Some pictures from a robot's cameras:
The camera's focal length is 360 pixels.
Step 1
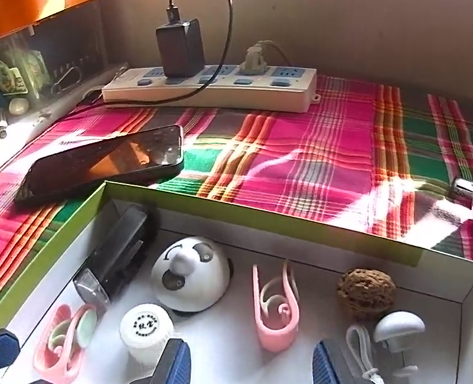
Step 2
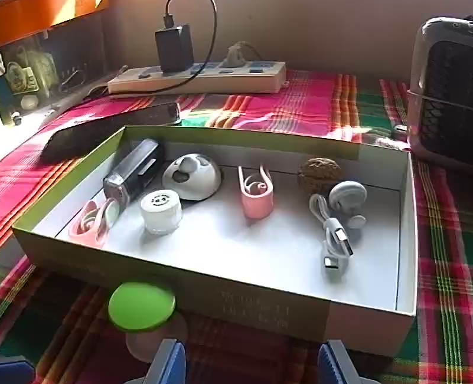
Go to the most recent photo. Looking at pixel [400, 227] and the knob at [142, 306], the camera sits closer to the knob at [142, 306].
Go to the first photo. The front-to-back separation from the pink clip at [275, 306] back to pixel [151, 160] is 12 cm.
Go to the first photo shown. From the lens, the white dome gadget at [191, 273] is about 19 cm away.
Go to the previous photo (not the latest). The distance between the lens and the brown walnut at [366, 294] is 16 cm.
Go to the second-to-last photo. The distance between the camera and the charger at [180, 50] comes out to 39 cm.
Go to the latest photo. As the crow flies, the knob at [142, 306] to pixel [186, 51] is 43 cm.
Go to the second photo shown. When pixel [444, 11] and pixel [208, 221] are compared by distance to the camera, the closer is pixel [208, 221].
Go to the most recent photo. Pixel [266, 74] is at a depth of 45 cm.
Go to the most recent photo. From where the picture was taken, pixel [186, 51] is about 49 cm away.
